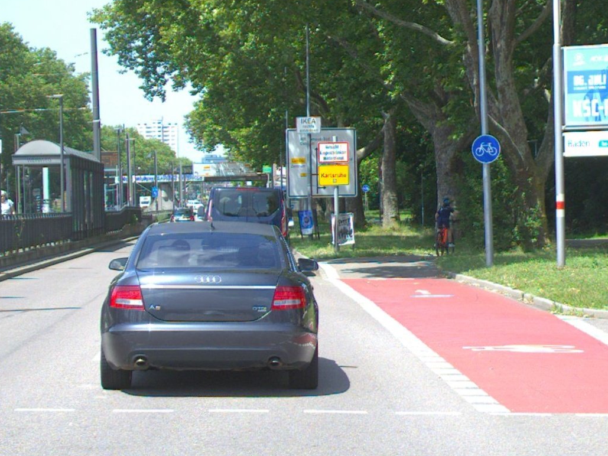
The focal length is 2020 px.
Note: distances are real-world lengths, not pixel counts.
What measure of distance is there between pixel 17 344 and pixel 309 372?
261 inches

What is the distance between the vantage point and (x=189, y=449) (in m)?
12.7

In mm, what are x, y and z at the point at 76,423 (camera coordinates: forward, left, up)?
(14327, 1603, -1366)

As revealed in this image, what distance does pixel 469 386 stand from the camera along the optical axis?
1745 centimetres

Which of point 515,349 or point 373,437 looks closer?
point 373,437

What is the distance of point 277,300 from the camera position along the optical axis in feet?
52.6

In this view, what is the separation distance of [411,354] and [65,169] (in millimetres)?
45735

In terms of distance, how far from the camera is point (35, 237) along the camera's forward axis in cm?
4835

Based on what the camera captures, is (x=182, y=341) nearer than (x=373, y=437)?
No

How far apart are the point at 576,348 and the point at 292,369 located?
6.60 metres

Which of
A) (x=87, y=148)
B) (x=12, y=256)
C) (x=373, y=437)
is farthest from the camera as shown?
(x=87, y=148)

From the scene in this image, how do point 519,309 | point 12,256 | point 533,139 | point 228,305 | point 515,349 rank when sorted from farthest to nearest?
point 533,139, point 12,256, point 519,309, point 515,349, point 228,305

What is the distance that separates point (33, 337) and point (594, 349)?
6394 millimetres

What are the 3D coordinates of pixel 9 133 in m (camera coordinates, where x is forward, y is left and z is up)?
(47.38, 6.85, 2.19)

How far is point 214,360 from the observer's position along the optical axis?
16.0 metres

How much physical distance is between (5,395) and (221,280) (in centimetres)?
208

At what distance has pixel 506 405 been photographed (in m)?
15.9

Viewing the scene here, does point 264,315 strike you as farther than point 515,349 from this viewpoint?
No

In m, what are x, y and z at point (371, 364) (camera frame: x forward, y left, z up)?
(19.76, -0.66, -1.33)

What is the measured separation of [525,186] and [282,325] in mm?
33641

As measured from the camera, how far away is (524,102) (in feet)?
162

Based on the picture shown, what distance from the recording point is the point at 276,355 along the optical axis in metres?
16.0

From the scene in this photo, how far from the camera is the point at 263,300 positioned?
16.1m
